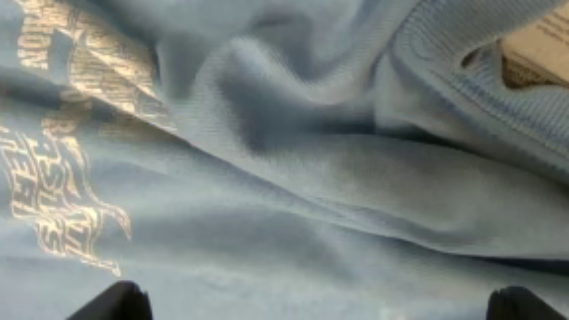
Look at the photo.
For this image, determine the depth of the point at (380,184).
about 174 mm

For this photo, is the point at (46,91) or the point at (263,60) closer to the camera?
the point at (263,60)

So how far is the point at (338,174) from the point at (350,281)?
about 52 mm

